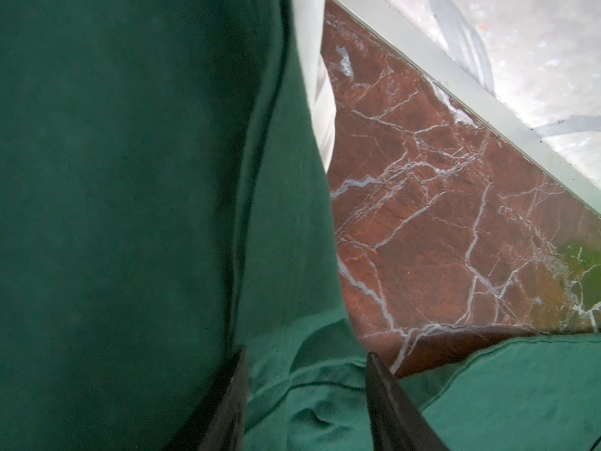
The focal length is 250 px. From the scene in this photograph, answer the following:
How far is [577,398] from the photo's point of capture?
0.223m

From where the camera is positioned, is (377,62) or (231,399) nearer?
(231,399)

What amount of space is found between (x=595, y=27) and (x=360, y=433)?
9.59 inches

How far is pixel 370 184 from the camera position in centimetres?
13.8

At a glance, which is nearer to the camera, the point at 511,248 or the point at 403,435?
the point at 403,435

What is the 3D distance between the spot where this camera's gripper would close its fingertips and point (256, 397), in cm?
3.7

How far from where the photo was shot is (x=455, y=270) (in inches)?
6.43

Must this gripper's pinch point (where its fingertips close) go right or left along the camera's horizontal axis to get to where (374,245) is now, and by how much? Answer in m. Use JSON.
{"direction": "right", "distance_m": 0.040}

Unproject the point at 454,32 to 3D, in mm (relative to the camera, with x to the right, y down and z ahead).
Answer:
(100, -117, 161)

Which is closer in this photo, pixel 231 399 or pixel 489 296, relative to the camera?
pixel 231 399

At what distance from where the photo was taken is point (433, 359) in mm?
161

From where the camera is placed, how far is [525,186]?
0.600 feet

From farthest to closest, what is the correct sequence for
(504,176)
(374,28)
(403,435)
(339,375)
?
(504,176) → (374,28) → (339,375) → (403,435)

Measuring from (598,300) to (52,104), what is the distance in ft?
1.321

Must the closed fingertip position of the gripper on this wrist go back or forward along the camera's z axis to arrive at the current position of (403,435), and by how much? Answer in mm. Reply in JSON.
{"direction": "back", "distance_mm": 35}

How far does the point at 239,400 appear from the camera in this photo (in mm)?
83

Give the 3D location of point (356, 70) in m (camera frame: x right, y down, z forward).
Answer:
(0.029, -0.076, 0.131)

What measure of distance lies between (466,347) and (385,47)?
185mm

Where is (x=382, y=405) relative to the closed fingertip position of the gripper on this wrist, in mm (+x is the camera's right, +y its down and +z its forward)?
(23, -1, -21)

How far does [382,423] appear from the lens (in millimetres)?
75

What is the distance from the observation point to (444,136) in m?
0.154

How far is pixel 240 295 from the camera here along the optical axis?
0.108 metres

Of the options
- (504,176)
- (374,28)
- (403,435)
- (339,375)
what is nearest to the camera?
(403,435)

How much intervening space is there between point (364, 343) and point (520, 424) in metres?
0.172

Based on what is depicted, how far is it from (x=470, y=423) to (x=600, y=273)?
0.187 meters

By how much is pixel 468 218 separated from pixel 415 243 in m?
0.047

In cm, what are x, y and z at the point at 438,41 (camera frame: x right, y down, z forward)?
(9.4, -11.7, 16.9)
